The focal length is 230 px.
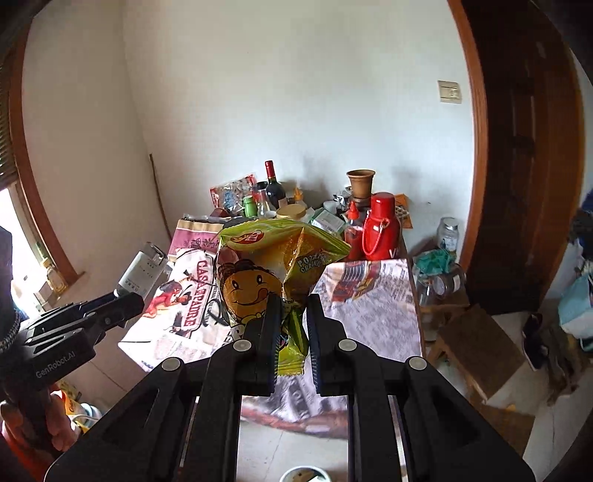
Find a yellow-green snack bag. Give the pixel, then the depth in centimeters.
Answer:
(274,270), 12.1 centimeters

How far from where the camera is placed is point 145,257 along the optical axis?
0.166m

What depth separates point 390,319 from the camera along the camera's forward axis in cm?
44.5

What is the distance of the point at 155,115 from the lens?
86.7cm

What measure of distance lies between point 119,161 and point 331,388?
123.8 cm

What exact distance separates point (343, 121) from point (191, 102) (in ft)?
2.174

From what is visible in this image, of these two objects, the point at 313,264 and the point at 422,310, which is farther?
the point at 422,310

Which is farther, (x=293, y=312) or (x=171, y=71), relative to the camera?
(x=171, y=71)

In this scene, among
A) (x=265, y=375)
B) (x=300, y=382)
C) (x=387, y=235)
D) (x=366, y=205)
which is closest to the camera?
(x=265, y=375)

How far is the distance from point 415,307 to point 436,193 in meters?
0.545

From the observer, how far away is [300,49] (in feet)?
1.963

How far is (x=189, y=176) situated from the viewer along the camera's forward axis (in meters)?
1.016

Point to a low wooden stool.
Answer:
(478, 340)

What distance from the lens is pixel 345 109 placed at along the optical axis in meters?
0.694

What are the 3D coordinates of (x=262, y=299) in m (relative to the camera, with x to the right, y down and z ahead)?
(-0.014, 0.029, 0.119)

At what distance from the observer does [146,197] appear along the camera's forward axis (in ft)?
3.385

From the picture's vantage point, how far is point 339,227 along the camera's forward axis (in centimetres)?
74.7

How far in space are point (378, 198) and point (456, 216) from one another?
1.787 feet

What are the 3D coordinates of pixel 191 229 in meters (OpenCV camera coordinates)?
(-0.376, -0.060, 0.818)
